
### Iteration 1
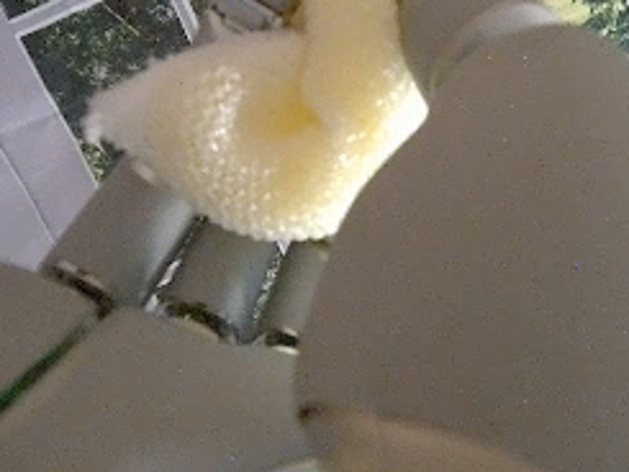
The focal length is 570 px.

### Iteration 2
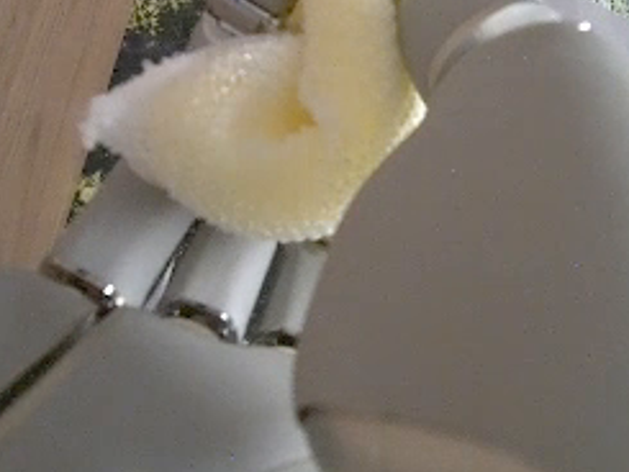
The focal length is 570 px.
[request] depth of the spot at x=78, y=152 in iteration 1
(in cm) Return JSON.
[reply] {"value_cm": 45.8}
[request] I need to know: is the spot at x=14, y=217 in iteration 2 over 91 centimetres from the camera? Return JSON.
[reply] {"value": false}
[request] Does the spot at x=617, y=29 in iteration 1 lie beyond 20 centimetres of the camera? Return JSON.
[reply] {"value": true}
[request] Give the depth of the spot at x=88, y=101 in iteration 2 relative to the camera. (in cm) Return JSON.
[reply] {"value_cm": 42.7}
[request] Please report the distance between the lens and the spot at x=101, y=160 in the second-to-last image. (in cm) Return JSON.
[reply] {"value_cm": 46.1}
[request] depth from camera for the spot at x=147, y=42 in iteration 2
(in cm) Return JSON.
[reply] {"value_cm": 45.1}
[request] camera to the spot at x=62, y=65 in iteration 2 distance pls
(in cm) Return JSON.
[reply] {"value_cm": 37.5}
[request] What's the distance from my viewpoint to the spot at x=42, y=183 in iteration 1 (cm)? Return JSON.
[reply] {"value_cm": 46.3}
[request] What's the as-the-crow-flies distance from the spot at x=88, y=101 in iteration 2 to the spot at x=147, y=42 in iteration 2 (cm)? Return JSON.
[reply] {"value_cm": 6.4}
